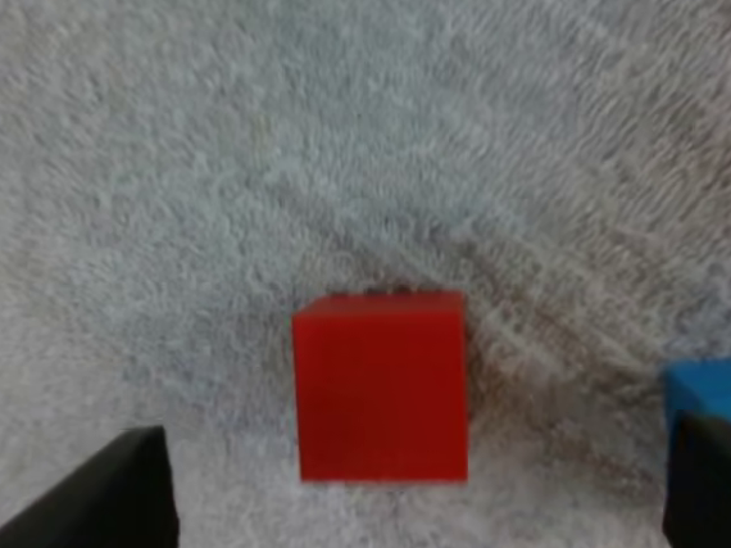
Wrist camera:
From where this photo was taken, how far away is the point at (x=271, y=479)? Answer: 21.3 centimeters
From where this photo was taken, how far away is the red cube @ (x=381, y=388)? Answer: 17.0 centimeters
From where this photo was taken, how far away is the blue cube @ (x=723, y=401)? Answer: 17.6 centimeters
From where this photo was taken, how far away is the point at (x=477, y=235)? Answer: 20.0 centimeters
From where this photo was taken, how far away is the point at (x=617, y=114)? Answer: 19.4 centimeters
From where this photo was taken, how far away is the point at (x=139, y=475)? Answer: 9.5 centimeters
